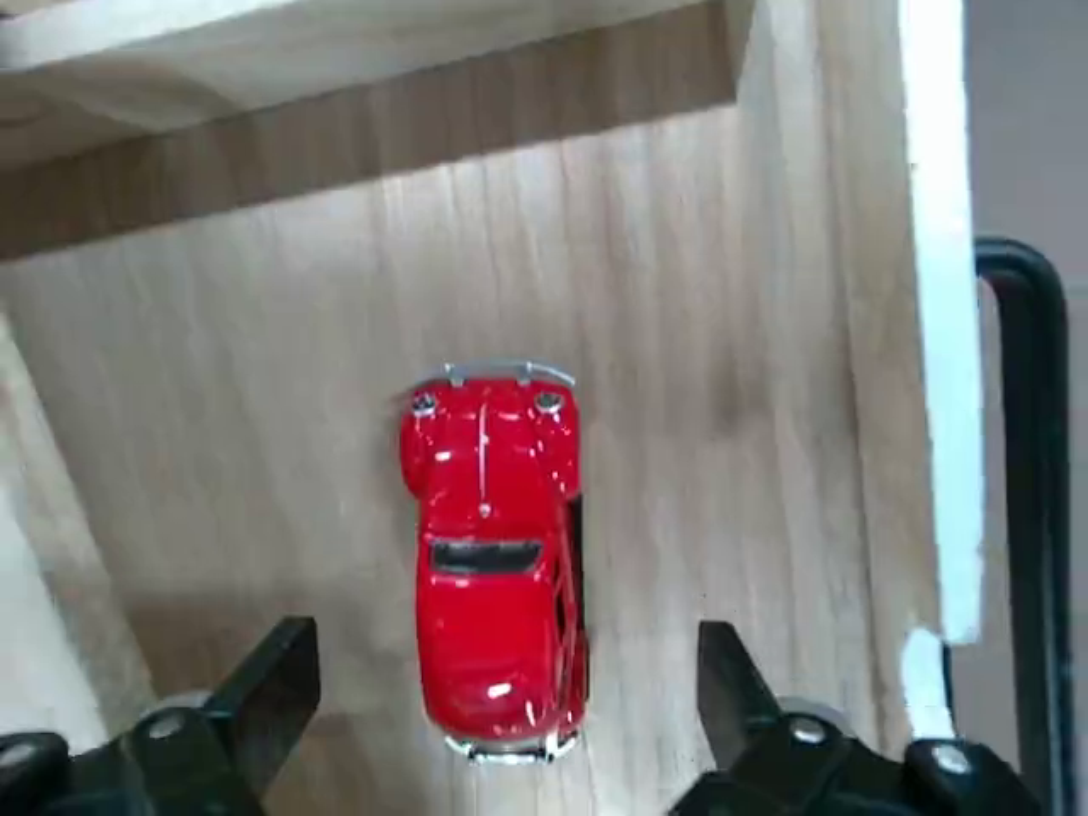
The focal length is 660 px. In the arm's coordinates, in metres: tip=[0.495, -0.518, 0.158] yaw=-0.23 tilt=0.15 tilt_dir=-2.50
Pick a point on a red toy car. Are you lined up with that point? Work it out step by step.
Red toy car: at (492, 572)
Where the gripper would land: (512, 631)
Error right in the image ~ -0.003 m
Error up in the image ~ 0.019 m
Image right, in the arm's axes = (cos(yaw), sin(yaw)) = (cos(-0.23), sin(-0.23)) = (0.974, -0.228)
Image up, in the arm's axes = (-sin(yaw), cos(yaw)) = (0.228, 0.974)
Move = error right * image right + error up * image up = -0.003 * (0.974, -0.228) + 0.019 * (0.228, 0.974) = (0.001, 0.019) m
New position = tip + move = (0.495, -0.518) + (0.001, 0.019) = (0.496, -0.499) m
Length of the move = sqrt(0.001**2 + 0.019**2) = 0.019 m
Lined up (within 0.02 m)? 0.019 < 0.02, so yes
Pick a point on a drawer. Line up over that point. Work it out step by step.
Drawer: at (680, 339)
Where the gripper would land: (512, 631)
Error right in the image ~ 0.039 m
Error up in the image ~ 0.066 m
Image right, in the arm's axes = (cos(yaw), sin(yaw)) = (cos(-0.23), sin(-0.23)) = (0.974, -0.228)
Image up, in the arm's axes = (-sin(yaw), cos(yaw)) = (0.228, 0.974)
Move = error right * image right + error up * image up = 0.039 * (0.974, -0.228) + 0.066 * (0.228, 0.974) = (0.053, 0.055) m
New position = tip + move = (0.495, -0.518) + (0.053, 0.055) = (0.548, -0.463) m
Length of the move = sqrt(0.053**2 + 0.055**2) = 0.076 m
Lined up to begin with (within 0.02 m)? 0.076 >= 0.02, so no
